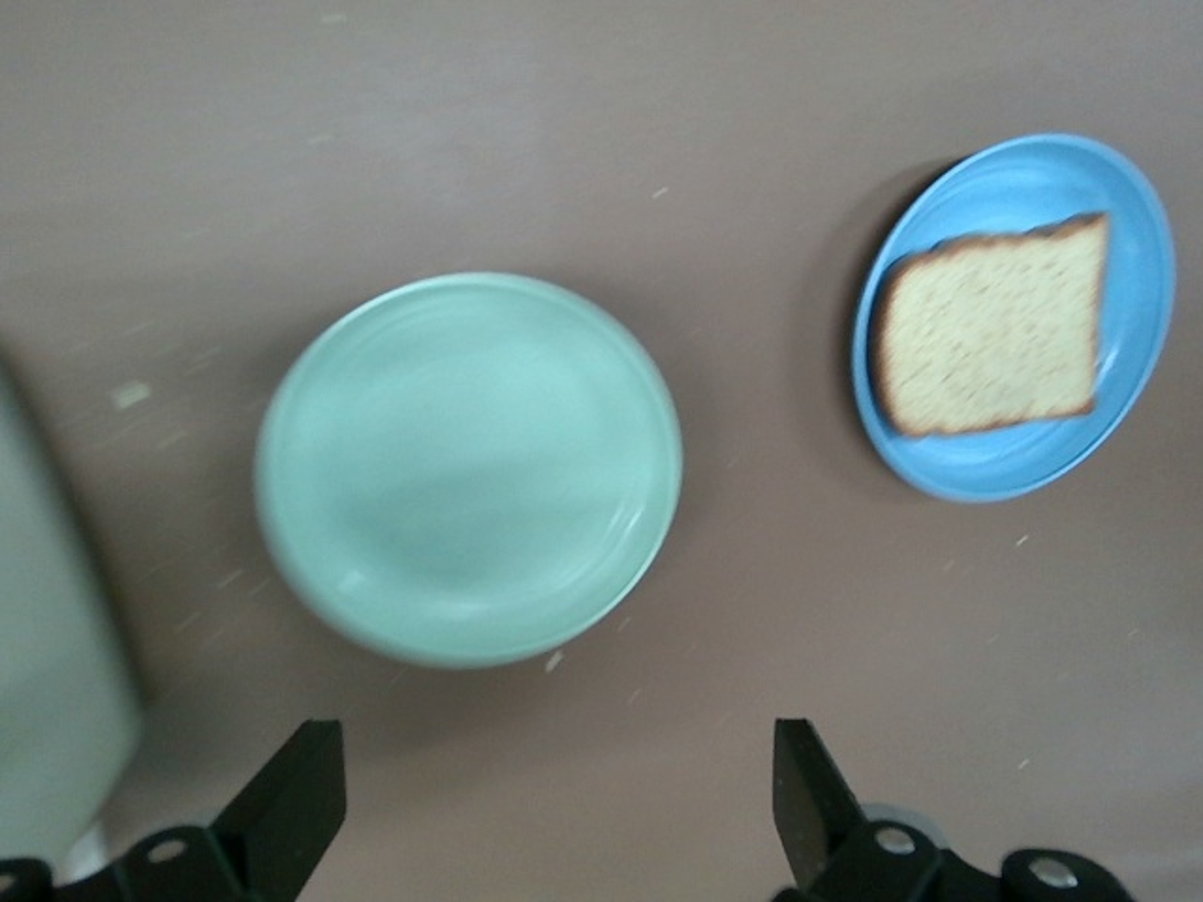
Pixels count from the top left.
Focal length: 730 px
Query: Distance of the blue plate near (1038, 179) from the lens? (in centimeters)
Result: Roughly 39.0cm from the viewpoint.
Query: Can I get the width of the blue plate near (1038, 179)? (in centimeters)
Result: About 20.3cm, judging by the image.
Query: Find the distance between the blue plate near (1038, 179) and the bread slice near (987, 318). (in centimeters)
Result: It comes to 8.0cm.
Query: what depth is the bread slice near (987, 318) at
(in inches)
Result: That's 15.4in.
